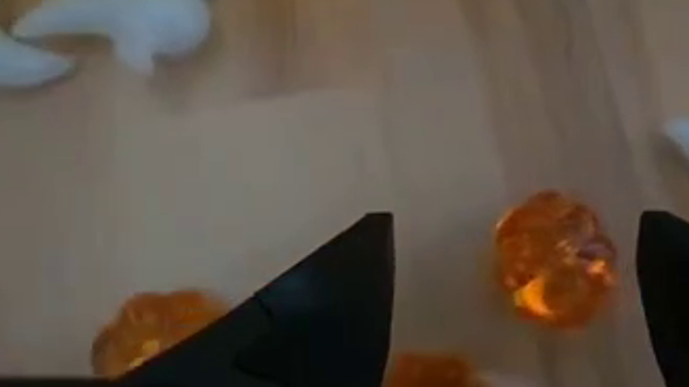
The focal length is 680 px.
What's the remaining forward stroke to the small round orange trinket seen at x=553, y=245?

0.3 in

